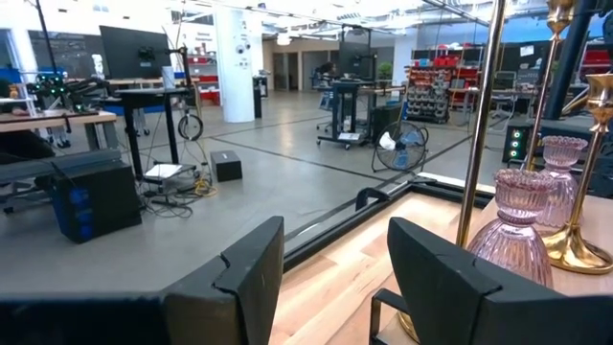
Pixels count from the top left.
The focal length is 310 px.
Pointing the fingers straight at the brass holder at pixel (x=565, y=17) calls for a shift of 26.9 centimetres to the right and 10.3 centimetres up.
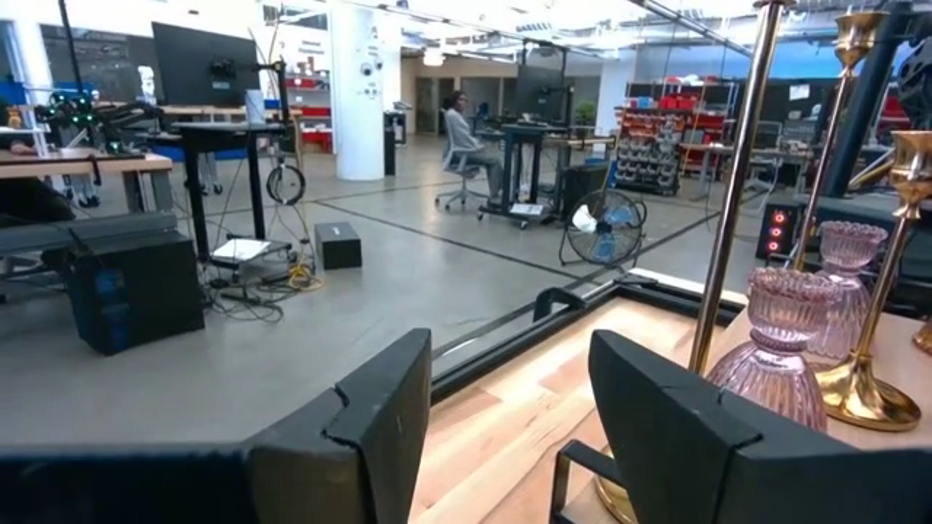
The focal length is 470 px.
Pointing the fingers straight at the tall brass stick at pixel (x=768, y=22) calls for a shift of 7.9 centimetres to the right and 7.6 centimetres up.
